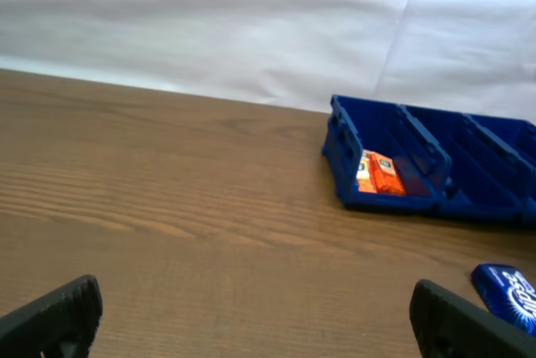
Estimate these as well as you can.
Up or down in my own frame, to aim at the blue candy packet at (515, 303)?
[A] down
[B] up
A
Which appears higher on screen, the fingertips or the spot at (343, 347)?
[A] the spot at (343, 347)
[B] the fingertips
B
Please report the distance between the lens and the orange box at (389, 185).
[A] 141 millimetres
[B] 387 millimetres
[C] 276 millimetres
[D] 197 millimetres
B
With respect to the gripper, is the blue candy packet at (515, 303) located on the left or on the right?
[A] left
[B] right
B
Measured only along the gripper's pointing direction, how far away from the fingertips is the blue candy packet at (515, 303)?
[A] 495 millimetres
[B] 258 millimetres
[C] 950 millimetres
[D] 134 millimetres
D
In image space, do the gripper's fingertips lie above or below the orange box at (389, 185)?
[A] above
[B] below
B
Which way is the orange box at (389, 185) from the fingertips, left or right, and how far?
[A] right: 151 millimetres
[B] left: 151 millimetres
A
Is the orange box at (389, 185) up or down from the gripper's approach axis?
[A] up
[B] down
B
